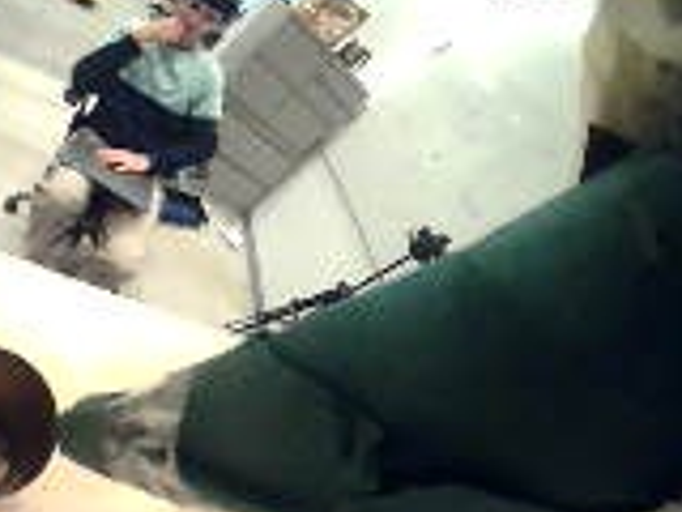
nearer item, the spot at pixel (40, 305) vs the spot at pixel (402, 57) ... spot at pixel (40, 305)
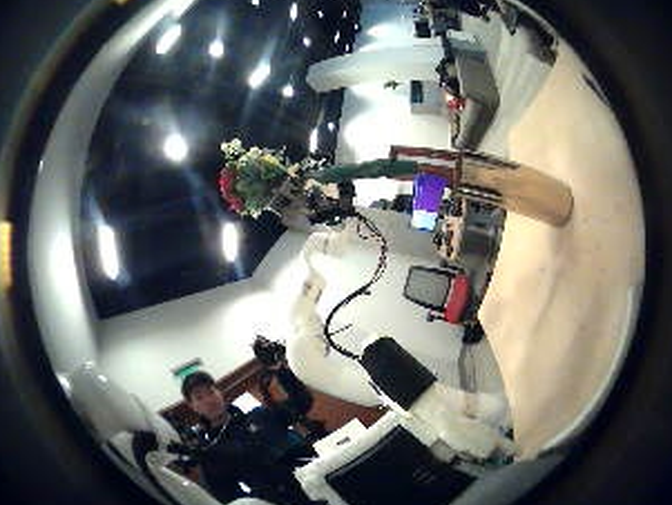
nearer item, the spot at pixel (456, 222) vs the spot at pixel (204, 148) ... spot at pixel (456, 222)
